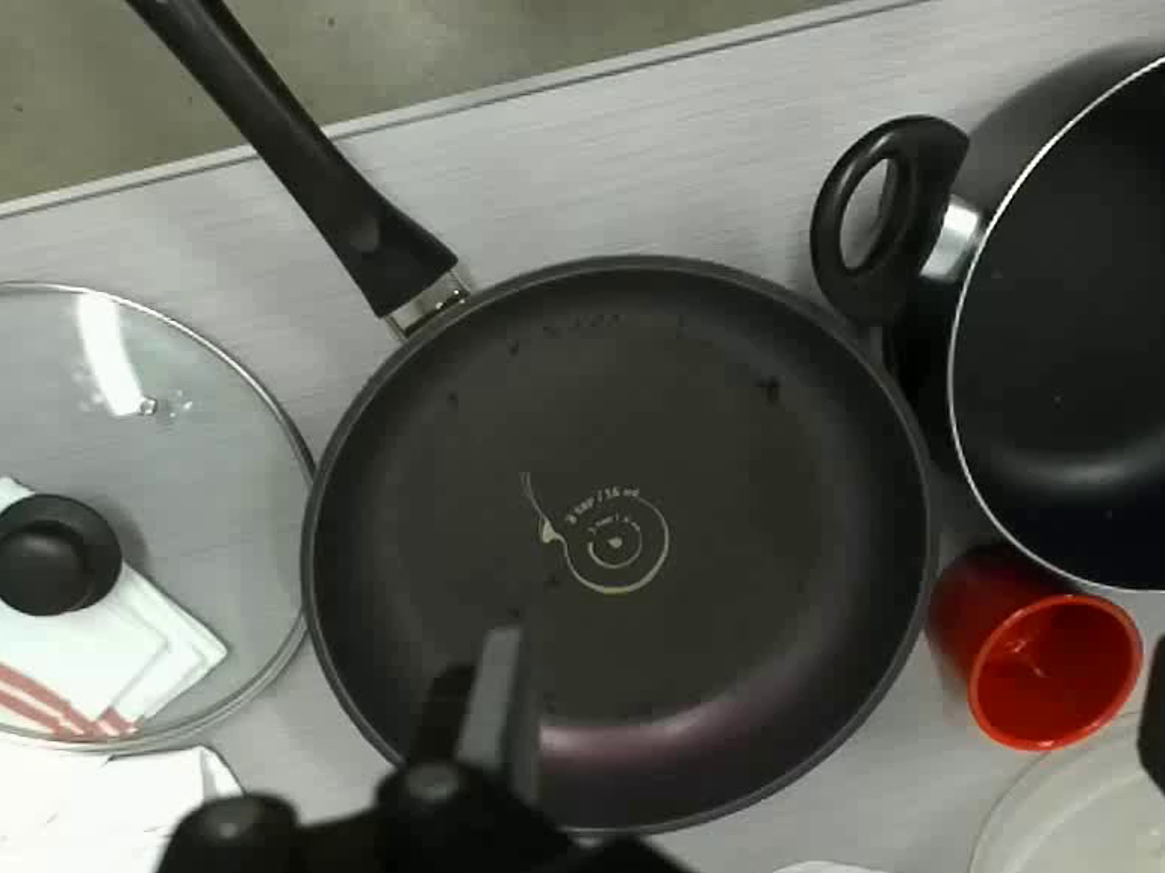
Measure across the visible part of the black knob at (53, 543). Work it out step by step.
Real size ≈ 5.5 cm
Opposite edges: (53, 495), (53, 615)
Apparent size = 615 − 495 = 120 px
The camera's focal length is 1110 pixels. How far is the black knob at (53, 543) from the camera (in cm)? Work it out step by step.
Distance from the camera = focal length × real size / apparent size = 1110 × 5.5 / 120 = 50.9 cm
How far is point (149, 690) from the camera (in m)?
0.575
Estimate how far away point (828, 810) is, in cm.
67.2
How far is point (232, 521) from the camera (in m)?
0.560
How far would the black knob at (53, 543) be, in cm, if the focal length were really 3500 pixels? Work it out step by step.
Distance from the camera = focal length × real size / apparent size = 3500 × 5.5 / 120 = 160.4 cm
